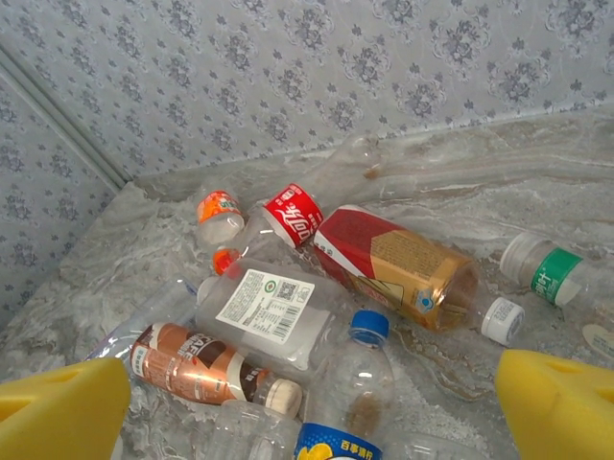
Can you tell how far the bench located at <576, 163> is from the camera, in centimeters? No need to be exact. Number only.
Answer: 38
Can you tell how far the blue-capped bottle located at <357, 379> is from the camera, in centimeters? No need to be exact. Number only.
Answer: 31
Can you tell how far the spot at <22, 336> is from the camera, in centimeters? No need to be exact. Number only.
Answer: 55
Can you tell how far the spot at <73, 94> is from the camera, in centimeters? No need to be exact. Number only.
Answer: 69
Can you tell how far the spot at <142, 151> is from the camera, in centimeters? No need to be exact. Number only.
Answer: 75
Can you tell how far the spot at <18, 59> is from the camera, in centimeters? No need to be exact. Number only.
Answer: 65
